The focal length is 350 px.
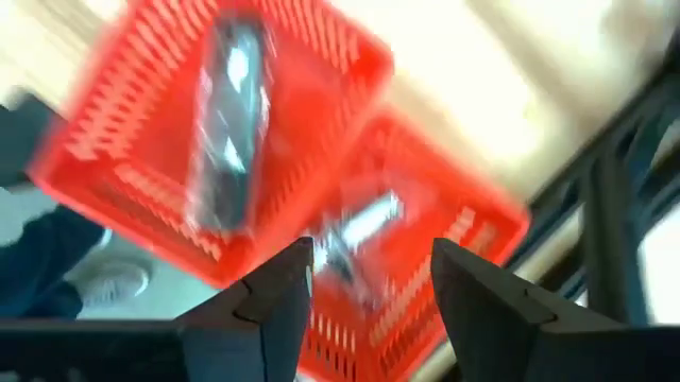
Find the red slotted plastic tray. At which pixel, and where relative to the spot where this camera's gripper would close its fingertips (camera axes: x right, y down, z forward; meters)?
(129, 139), offset (-0.138, -0.050, 0.098)

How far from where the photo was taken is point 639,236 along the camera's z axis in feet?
0.61

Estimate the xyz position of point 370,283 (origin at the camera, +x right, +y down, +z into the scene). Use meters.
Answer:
(0.021, 0.066, 0.248)

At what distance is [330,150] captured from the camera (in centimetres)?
17.9

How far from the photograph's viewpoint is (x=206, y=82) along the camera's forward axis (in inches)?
7.88

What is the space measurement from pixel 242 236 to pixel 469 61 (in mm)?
182

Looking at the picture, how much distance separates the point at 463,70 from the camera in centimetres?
22.4

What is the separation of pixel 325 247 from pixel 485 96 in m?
0.15

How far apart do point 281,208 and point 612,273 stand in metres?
0.17

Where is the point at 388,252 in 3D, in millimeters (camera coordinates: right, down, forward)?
(34, 43, 246)

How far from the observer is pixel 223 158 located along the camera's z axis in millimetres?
205

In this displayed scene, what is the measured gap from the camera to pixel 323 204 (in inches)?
9.27

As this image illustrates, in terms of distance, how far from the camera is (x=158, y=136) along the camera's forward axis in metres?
0.22

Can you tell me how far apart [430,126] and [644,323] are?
15.0cm

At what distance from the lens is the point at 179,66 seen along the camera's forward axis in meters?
0.20

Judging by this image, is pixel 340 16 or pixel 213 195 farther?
pixel 213 195

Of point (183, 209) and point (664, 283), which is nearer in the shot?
point (183, 209)

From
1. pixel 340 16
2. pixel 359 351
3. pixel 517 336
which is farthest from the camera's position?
pixel 359 351
